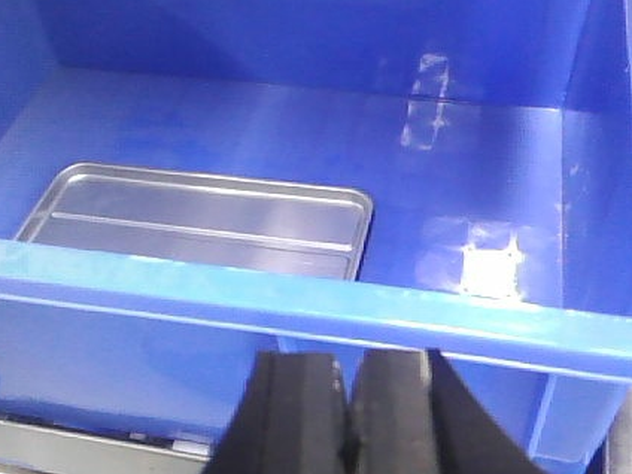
Compute the norm of the vector from the silver tray at <198, 219> to the surface at <435, 40>. Report lengths in cm.
21.9
Give the depth of the silver tray at <198, 219> relative to the camera. Report lengths in cm.
51.4
Check which of the blue box at <309, 307> and the surface at <435, 40> is farther from the camera.
surface at <435, 40>
Distance of the surface at <401, 55> from the lens? Report lengths in cm.
55.5
Camera distance of the surface at <465, 39>? Report lengths in cm.
53.2
Work out how far the surface at <142, 294> is from the camera's viewpoint. Report lengths in cm.
26.5
